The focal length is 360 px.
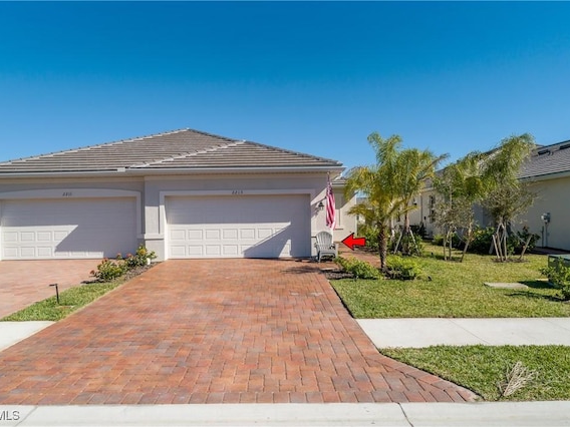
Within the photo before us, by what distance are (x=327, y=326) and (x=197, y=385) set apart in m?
2.67

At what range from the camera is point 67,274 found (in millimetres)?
10930

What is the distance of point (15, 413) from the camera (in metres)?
3.39

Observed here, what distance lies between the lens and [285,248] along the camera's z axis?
1377cm

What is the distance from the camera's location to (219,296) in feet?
26.3

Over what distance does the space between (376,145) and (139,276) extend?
8590 millimetres

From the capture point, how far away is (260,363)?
452 cm

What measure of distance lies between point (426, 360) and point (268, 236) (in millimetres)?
9542

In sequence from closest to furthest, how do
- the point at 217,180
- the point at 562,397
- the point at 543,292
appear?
1. the point at 562,397
2. the point at 543,292
3. the point at 217,180

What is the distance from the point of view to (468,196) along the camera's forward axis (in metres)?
13.9

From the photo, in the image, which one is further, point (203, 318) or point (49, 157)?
point (49, 157)

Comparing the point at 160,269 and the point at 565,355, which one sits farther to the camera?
the point at 160,269

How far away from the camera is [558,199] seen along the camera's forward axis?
15974mm

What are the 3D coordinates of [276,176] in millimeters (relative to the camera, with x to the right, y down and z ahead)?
(-332, -1392, 13513)

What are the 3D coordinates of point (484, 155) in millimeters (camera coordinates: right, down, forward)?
(7935, -2303, 14517)

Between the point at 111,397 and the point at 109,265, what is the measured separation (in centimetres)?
691

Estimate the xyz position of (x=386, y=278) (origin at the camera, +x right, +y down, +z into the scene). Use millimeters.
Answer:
(2761, 1760, 9783)

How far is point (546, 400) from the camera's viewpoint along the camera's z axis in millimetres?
3676

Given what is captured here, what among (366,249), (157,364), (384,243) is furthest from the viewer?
(366,249)

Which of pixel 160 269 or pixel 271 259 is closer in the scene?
pixel 160 269

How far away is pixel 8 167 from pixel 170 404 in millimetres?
14468

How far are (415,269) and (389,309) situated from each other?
3186 mm

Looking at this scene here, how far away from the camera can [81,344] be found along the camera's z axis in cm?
515
